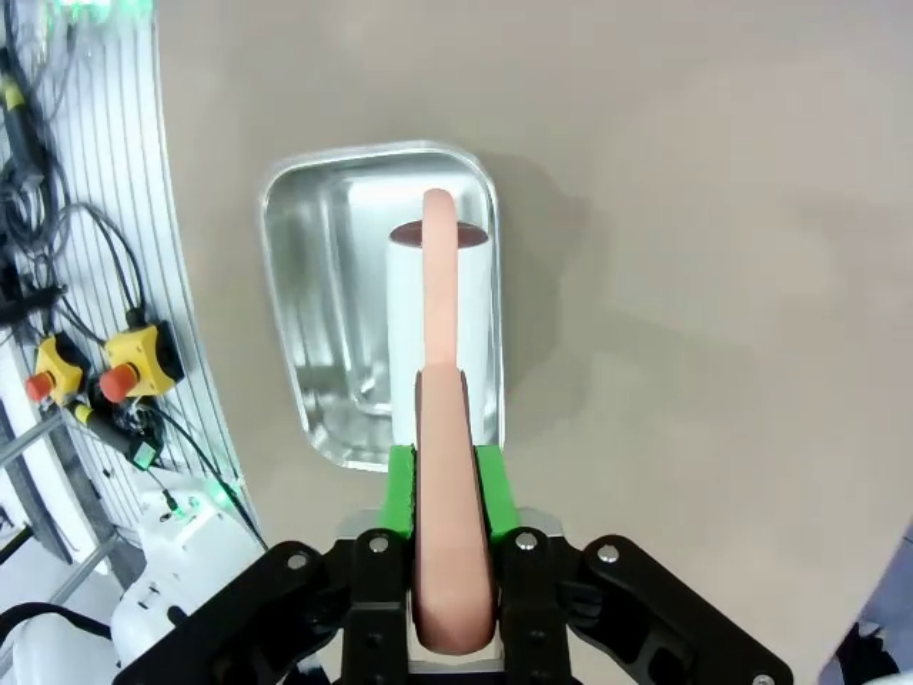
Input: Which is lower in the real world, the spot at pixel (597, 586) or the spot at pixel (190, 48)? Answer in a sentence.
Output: The spot at pixel (190, 48) is lower.
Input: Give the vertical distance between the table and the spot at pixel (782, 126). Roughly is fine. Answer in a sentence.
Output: Its height is 0 inches.
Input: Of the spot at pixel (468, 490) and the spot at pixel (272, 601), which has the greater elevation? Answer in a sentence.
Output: The spot at pixel (272, 601) is higher.
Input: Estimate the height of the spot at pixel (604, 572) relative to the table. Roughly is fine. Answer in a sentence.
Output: It's 8 inches up.
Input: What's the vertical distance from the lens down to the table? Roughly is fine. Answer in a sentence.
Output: The camera is at 12 inches.
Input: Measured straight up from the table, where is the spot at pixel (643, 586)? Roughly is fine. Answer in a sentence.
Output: It's 9 inches up.
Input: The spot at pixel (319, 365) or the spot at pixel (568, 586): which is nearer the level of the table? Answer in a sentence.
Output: It's the spot at pixel (319, 365).
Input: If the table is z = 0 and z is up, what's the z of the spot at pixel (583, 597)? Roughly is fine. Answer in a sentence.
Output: It's 9 inches up.
